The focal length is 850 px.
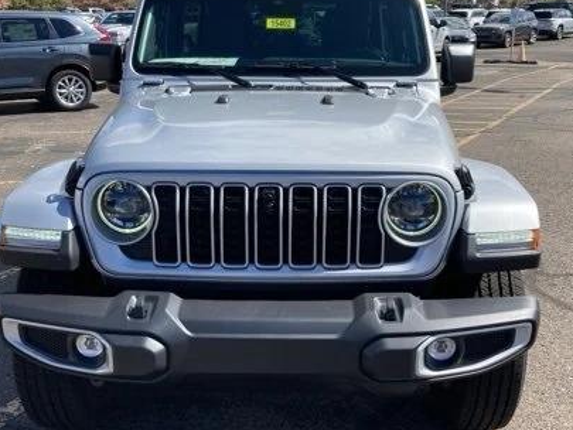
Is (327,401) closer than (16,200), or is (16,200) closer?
(16,200)

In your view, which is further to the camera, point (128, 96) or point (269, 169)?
point (128, 96)

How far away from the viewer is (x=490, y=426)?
3.50 m

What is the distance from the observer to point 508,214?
10.2 ft

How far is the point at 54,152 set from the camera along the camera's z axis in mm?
10700

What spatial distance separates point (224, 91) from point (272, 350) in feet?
5.67

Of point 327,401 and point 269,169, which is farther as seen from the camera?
point 327,401

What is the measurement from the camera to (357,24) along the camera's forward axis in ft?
14.5

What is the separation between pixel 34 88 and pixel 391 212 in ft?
41.1

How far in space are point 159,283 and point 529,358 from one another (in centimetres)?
220

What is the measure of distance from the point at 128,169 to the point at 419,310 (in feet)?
3.70

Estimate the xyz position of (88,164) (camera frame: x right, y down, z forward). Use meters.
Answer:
(-0.72, -0.18, 3.12)

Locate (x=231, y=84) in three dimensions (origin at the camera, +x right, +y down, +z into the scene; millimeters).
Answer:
(-273, -647, 4222)

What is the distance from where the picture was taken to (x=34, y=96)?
48.7 ft

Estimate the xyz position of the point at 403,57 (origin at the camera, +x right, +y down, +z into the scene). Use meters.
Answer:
(0.61, -0.81, 4.41)

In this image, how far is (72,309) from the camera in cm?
287

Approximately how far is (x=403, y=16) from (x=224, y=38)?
0.95 metres

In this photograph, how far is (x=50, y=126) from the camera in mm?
13140

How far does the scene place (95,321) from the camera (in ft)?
9.23

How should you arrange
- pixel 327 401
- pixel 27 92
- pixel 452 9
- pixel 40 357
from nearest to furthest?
1. pixel 40 357
2. pixel 327 401
3. pixel 27 92
4. pixel 452 9

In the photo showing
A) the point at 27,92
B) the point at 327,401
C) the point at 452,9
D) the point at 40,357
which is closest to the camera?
the point at 40,357

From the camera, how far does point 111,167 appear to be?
303cm

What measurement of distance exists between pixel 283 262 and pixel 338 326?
1.31ft
